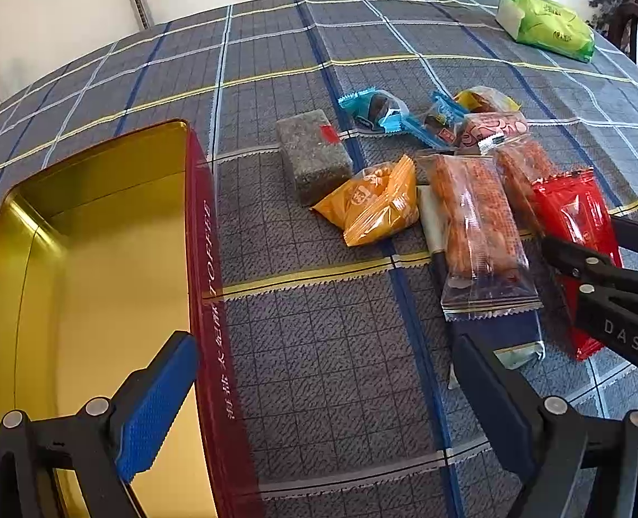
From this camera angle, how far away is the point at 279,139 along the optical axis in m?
0.21

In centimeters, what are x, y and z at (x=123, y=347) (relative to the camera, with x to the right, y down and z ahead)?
(-11.5, 5.4, 17.3)

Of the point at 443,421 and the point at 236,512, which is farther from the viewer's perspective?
the point at 443,421

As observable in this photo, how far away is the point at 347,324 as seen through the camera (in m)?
0.17

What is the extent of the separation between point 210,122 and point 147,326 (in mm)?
177

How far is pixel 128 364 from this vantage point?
0.551 ft

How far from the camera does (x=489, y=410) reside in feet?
0.26

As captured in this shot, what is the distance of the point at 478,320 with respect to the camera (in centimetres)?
15.2

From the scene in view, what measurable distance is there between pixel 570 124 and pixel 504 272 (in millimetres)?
226

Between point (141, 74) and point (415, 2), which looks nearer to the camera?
point (141, 74)

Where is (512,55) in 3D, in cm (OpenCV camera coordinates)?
(23.7, -24.6, 31.0)

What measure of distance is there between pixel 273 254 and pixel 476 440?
0.15 meters

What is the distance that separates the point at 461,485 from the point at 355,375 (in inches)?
3.15

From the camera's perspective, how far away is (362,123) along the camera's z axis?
0.25m

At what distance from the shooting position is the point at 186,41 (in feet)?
1.20

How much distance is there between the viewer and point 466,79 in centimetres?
27.9

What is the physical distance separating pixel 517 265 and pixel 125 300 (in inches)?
8.88

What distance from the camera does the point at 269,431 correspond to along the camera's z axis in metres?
0.15

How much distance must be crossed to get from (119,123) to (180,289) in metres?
0.21

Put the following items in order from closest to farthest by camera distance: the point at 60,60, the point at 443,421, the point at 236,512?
the point at 236,512 < the point at 443,421 < the point at 60,60

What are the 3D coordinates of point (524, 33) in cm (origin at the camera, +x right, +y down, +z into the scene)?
(27.0, -29.3, 31.1)

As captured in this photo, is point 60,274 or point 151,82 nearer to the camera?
point 60,274

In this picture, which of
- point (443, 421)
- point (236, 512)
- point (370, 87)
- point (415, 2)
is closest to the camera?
point (236, 512)
